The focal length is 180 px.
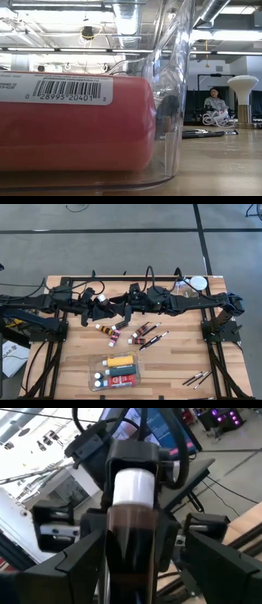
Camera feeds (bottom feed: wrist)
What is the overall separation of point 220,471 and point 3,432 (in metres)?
3.780

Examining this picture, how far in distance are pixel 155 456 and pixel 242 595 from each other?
0.117 meters

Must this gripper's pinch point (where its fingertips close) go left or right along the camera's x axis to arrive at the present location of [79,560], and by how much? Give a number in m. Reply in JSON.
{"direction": "left", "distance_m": 0.029}

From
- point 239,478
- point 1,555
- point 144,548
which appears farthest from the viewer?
point 239,478

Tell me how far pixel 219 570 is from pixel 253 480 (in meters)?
2.588

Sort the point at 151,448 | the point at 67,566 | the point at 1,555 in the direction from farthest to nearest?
the point at 1,555 > the point at 151,448 > the point at 67,566

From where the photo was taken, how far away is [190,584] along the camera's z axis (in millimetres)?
536

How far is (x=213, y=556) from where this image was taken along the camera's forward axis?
76 millimetres

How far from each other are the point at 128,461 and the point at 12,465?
14.103ft

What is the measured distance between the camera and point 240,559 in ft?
0.224

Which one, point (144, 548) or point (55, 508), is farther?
point (55, 508)

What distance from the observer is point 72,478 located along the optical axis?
13.922ft

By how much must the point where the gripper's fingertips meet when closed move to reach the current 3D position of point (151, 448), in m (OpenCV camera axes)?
(0.009, -0.070, 0.049)

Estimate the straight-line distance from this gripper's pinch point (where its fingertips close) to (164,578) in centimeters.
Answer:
61.0

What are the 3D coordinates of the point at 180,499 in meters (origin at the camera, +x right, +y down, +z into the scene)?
(0.235, -0.033, 0.851)

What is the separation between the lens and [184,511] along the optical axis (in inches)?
98.28

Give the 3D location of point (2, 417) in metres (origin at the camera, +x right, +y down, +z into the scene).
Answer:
(-2.216, -1.534, 3.015)

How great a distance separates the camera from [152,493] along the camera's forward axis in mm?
113

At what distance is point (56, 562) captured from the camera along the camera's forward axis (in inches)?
2.55

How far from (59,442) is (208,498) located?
3341 mm

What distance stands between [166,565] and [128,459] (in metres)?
0.104

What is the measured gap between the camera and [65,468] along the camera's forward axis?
4133 millimetres

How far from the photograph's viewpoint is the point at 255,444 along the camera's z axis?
2849 millimetres

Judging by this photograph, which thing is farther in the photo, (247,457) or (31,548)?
(31,548)

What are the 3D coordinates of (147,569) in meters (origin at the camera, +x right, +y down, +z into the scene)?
(0.009, 0.037, 0.101)

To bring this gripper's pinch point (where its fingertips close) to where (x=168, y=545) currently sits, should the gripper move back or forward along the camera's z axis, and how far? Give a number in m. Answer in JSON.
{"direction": "forward", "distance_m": 0.050}

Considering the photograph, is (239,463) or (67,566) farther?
(239,463)
